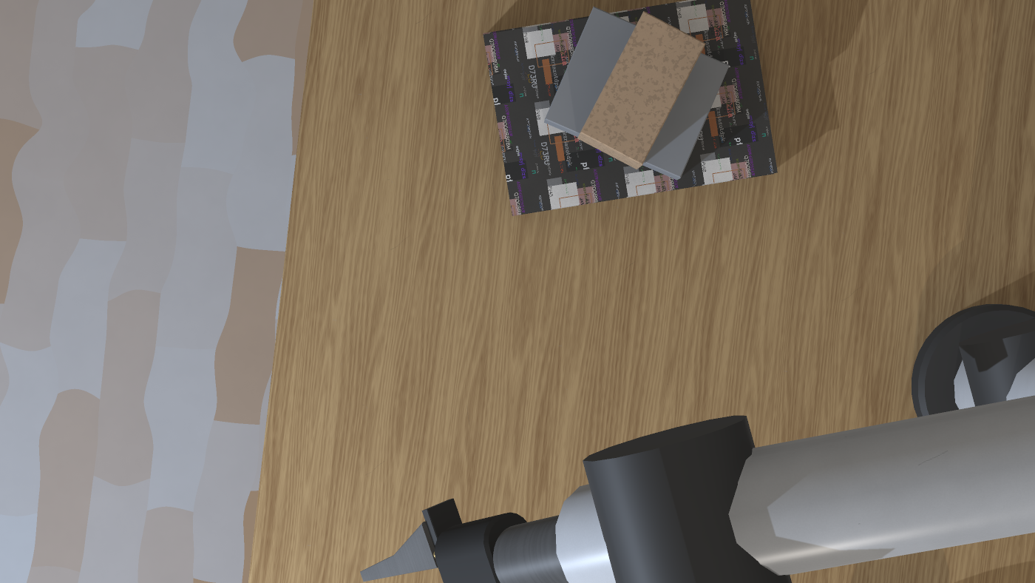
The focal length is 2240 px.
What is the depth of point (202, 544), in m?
2.334
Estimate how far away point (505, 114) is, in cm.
160.5
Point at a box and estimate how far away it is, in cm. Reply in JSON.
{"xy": [641, 90], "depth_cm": 149.5}
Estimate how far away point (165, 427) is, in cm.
233.2
